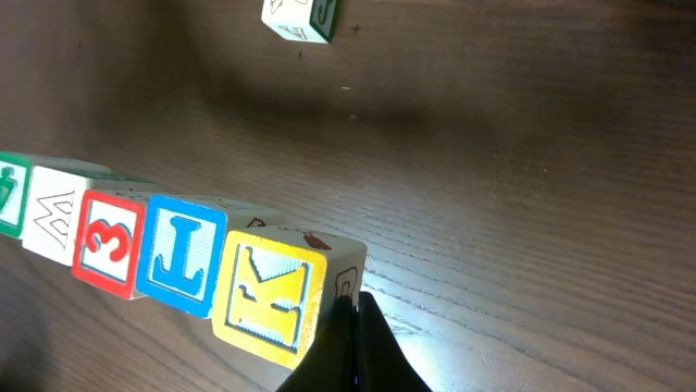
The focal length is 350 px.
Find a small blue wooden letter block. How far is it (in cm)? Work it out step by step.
Pixel: (185, 232)
Edge pixels: (170, 305), (190, 203)
Apparent size = sqrt((190 - 170)**2 + (305 - 203)**2) = 104 px
Actual size ~ 2.9 cm
Depth = focal length * actual size / apparent size = 350 * 2.9 / 104 = 9.8 cm
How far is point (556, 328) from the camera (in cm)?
17.4
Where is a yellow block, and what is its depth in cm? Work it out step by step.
Pixel: (266, 301)
Edge pixels: (253, 353), (281, 243)
Apparent size = sqrt((281 - 253)**2 + (353 - 243)**2) = 114 px
Actual size ~ 2.7 cm
Depth = focal length * actual size / apparent size = 350 * 2.7 / 114 = 8.3 cm
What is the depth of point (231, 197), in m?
0.233
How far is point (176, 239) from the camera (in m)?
0.100
